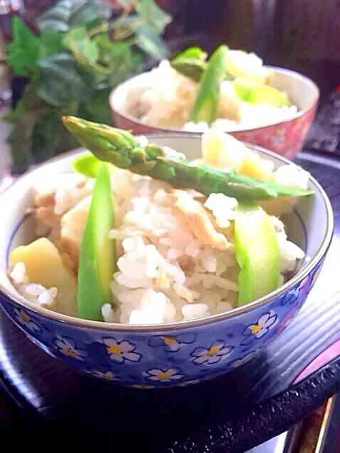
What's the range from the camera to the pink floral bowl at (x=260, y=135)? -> 0.430 m
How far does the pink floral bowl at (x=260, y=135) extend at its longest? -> 0.102 m
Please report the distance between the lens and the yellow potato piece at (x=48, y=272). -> 0.355 m
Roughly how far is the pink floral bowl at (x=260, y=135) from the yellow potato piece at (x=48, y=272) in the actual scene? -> 0.134 m
